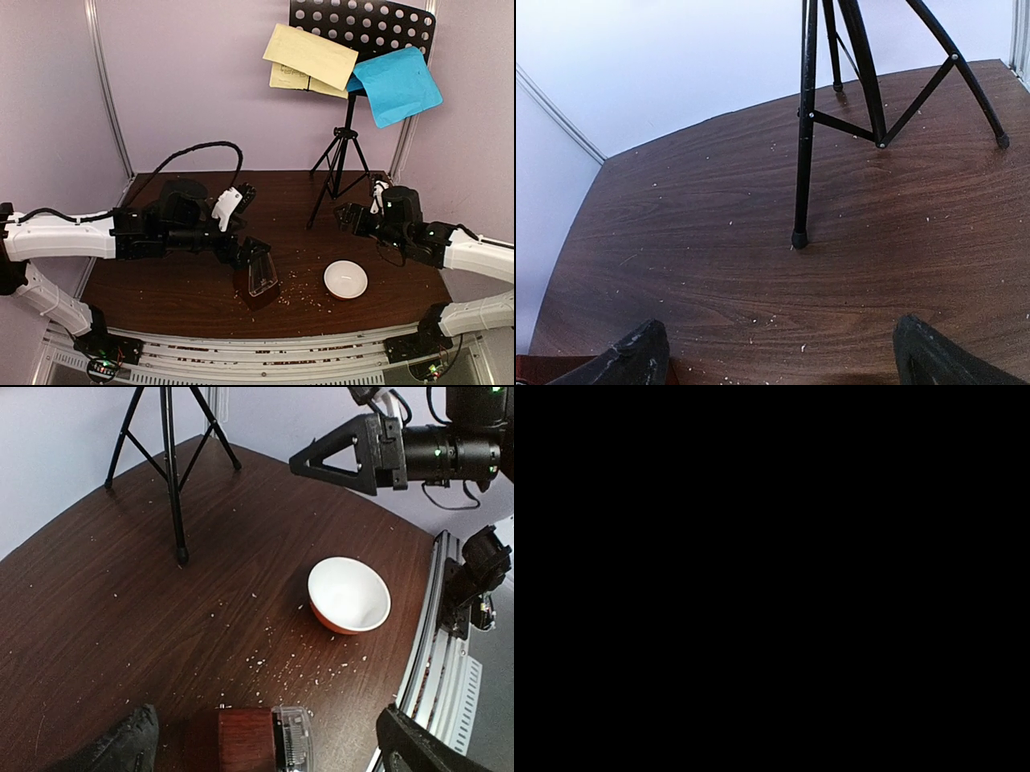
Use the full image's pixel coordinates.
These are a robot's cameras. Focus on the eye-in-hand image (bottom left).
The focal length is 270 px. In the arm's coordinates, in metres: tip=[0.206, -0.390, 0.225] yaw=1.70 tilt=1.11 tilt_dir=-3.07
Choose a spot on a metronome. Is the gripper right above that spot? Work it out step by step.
Metronome: pixel (256, 748)
Going straight down, the gripper lands at: (263, 731)
Offset right in the image: about -0.003 m
Offset up in the image: about -0.008 m
Image right, in the arm's axes = (cos(yaw), sin(yaw)) = (cos(1.70), sin(1.70)) = (-0.129, 0.992)
Image up, in the arm's axes = (-sin(yaw), cos(yaw)) = (-0.992, -0.129)
Move = offset right * image right + offset up * image up = -0.003 * (-0.129, 0.992) + (-0.008) * (-0.992, -0.129) = (0.008, -0.002) m
Target = tip + move = (0.206, -0.390) + (0.008, -0.002) = (0.214, -0.392) m
Length of the move = sqrt(0.008^2 + (-0.002)^2) = 0.008 m
Lined up (within 0.02 m)? 0.008 < 0.02, so yes
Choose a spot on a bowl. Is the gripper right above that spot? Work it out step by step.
Bowl: pixel (349, 594)
Going straight down, the gripper lands at: (263, 731)
Offset right in the image: about 0.141 m
Offset up in the image: about 0.217 m
Image right, in the arm's axes = (cos(yaw), sin(yaw)) = (cos(1.70), sin(1.70)) = (-0.129, 0.992)
Image up, in the arm's axes = (-sin(yaw), cos(yaw)) = (-0.992, -0.129)
Move = offset right * image right + offset up * image up = 0.141 * (-0.129, 0.992) + 0.217 * (-0.992, -0.129) = (-0.233, 0.112) m
Target = tip + move = (0.206, -0.390) + (-0.233, 0.112) = (-0.027, -0.278) m
Length of the move = sqrt((-0.233)^2 + 0.112^2) = 0.259 m
Lined up (within 0.02 m)? 0.259 >= 0.02, so no
